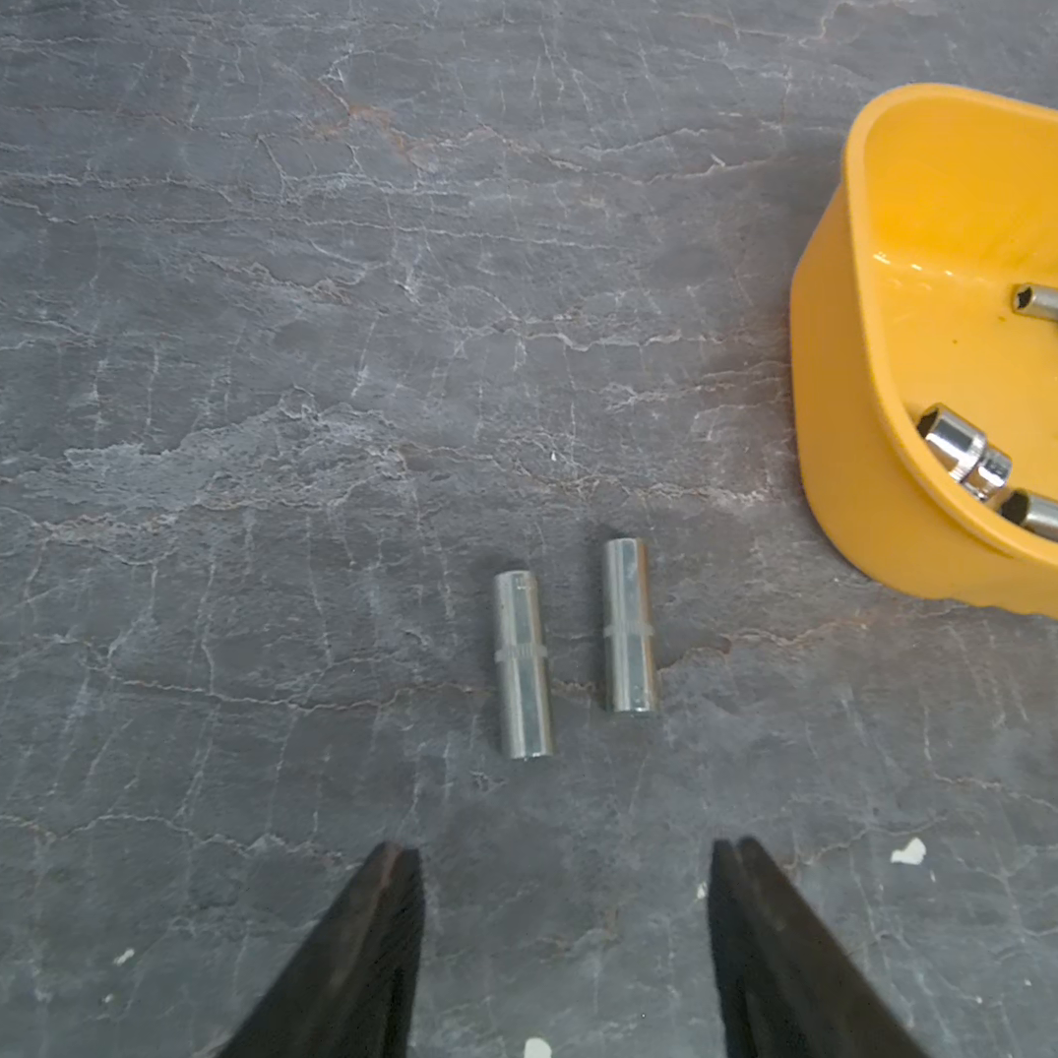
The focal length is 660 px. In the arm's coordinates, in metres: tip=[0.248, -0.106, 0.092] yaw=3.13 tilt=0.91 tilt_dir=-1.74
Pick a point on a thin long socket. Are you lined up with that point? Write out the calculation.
Thin long socket: at (625, 554)
Where the gripper would land, going straight down: (498, 844)
Error right in the picture ≈ 0.033 m
Error up in the picture ≈ 0.073 m
Picture right, in the arm's axes = (cos(yaw), sin(yaw)) = (cos(3.13), sin(3.13)) = (-1.000, 0.012)
Picture up, in the arm's axes = (-sin(yaw), cos(yaw)) = (-0.012, -1.000)
Move = error right × picture right + error up × picture up = 0.033 × (-1.000, 0.012) + 0.073 × (-0.012, -1.000) = (-0.034, -0.073) m
Goal = tip + move = (0.248, -0.106) + (-0.034, -0.073) = (0.214, -0.179) m
Length of the move = √((-0.034)² + (-0.073)²) = 0.081 m
Lined up (within 0.02 m)? 0.081 ≥ 0.02, so no
